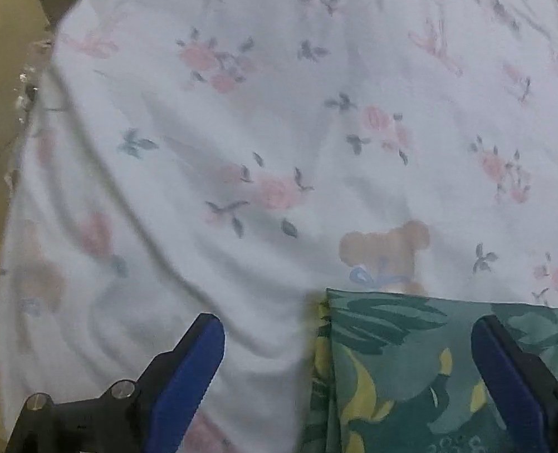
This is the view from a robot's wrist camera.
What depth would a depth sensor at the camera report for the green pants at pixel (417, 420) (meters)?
0.124 metres
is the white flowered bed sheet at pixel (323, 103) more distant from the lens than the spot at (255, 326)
yep
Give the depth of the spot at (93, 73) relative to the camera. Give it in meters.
0.168 metres
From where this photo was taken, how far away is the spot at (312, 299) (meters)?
0.152 metres
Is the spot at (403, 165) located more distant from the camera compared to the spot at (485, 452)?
yep
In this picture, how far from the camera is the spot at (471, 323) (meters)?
0.148 metres
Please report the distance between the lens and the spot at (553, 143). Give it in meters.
0.203 metres
